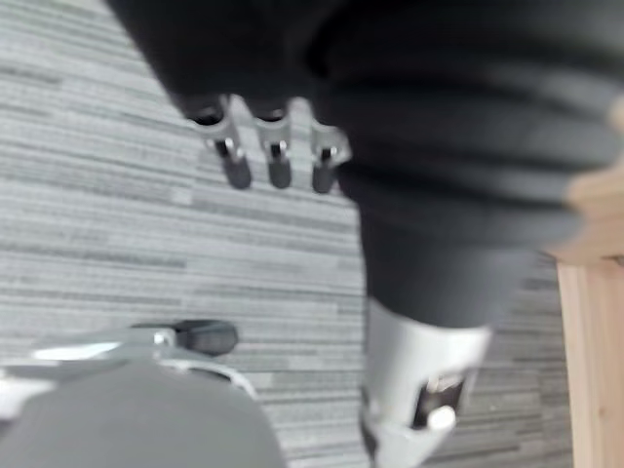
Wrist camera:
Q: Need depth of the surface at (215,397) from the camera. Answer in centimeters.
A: 12.9 centimeters.
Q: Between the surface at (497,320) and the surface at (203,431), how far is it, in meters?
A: Looks like 0.109 meters.
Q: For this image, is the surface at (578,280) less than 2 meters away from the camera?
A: yes
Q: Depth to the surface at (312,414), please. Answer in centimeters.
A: Roughly 59.8 centimeters.
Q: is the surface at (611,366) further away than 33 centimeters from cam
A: yes
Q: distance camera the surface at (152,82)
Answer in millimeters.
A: 611 millimeters or so.
